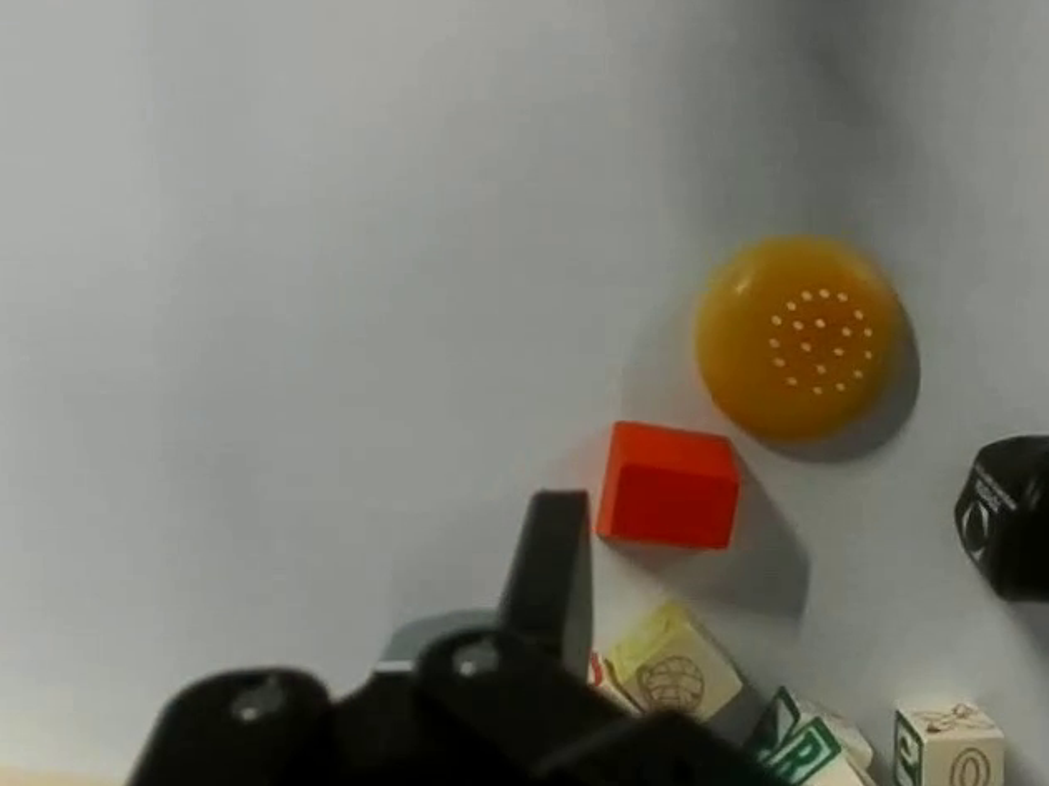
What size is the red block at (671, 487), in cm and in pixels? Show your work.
Physical span ≈ 4.1 cm
Opposite edges: (606, 477), (736, 497)
Apparent span = sqrt((736 - 606)^2 + (497 - 477)^2) = 132 px
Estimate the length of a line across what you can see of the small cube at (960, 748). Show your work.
Physical span ≈ 3.7 cm
Opposite edges: (895, 748), (1004, 748)
Apparent span = 1004 - 895 = 109 px
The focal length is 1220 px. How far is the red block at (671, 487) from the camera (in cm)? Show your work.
Depth = focal length * physical span / apparent span = 1220 * 4.1 / 132 = 37.9 cm
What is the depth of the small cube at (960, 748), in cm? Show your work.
Depth = focal length * physical span / apparent span = 1220 * 3.7 / 109 = 41.4 cm
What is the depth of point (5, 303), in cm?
37.5
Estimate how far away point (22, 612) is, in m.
0.389
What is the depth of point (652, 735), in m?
0.097
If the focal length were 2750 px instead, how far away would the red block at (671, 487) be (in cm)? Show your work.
Depth = focal length * physical span / apparent span = 2750 * 4.1 / 132 = 85.4 cm
